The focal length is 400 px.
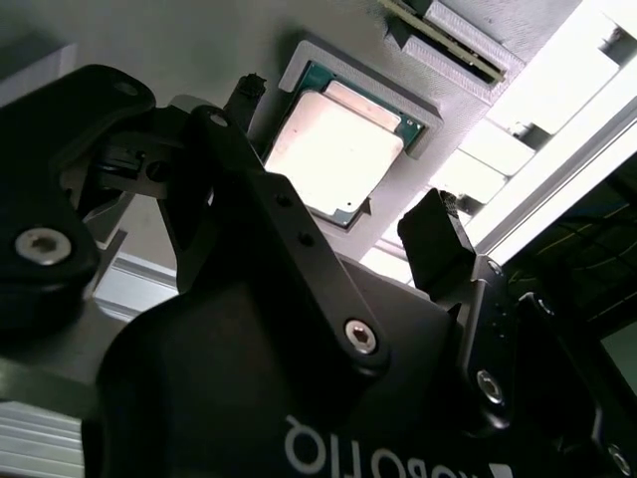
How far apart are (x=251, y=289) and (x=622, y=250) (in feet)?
5.240

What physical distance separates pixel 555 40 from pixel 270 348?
148mm

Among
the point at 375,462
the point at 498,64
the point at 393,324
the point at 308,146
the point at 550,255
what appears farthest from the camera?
the point at 550,255

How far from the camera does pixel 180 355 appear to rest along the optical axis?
6.1 centimetres

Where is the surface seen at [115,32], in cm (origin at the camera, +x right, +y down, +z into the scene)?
(-6.8, -6.9, 13.2)

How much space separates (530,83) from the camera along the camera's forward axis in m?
0.149

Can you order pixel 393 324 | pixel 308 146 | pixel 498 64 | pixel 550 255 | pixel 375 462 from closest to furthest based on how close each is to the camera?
pixel 375 462
pixel 393 324
pixel 498 64
pixel 308 146
pixel 550 255

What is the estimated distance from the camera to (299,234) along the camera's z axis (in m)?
0.083

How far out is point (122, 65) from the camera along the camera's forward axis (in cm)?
13.9

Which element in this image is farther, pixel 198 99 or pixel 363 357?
pixel 198 99

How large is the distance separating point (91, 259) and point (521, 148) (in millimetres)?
167

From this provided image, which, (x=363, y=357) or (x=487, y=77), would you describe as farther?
(x=487, y=77)

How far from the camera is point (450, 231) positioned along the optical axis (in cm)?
13.7

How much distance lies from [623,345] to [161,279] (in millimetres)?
1445

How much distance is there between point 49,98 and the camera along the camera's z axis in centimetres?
8.5

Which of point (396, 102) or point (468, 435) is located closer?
point (468, 435)

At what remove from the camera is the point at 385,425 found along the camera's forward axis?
0.068 m

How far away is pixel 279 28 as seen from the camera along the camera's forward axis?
132 millimetres

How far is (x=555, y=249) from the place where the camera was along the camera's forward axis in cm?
129.4

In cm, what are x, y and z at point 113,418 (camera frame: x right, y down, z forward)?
(-2.9, 2.6, 5.5)

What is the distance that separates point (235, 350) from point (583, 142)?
0.171 metres

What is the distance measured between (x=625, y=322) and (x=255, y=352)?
4.983 feet

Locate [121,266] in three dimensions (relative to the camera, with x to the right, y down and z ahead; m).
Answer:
(-0.106, 0.016, 0.214)
